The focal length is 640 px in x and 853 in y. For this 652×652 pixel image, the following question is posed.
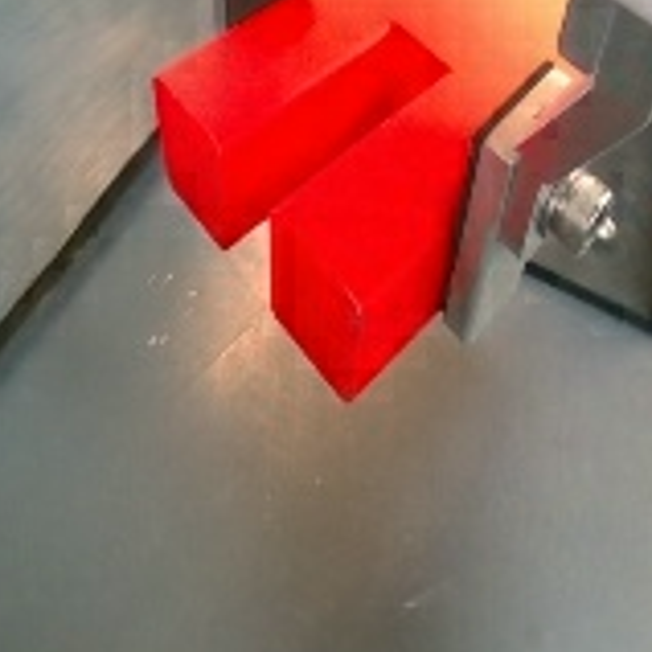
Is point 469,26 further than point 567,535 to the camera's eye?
No

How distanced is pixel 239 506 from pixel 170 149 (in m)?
0.106

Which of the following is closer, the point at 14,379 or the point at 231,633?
the point at 231,633

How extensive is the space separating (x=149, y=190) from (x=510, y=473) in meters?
0.181

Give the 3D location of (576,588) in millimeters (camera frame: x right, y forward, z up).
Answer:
(80, 206, -63)

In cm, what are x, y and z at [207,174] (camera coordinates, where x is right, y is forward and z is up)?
(-2.6, 13.8, 2.5)

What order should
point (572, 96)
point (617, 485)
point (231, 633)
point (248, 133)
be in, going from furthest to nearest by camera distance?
point (617, 485) → point (231, 633) → point (248, 133) → point (572, 96)

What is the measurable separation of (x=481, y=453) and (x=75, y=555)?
141 mm

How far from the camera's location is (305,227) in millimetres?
121

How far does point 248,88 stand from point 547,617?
0.151m

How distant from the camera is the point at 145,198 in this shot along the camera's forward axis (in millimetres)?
290

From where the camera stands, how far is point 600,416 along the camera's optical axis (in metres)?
0.235

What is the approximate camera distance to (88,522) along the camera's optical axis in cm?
21.7

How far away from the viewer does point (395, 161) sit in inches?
5.15

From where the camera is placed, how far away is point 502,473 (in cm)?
22.5

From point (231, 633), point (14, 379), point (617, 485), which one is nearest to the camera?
point (231, 633)

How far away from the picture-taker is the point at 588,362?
24.6 centimetres

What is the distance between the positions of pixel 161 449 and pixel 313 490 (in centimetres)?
5.6

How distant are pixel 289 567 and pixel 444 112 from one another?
0.124 meters

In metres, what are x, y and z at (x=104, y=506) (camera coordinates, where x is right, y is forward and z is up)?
(-0.076, 0.220, -0.047)

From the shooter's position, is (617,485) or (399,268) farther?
(617,485)

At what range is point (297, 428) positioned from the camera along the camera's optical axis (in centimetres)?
23.4

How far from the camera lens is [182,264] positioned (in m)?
0.271
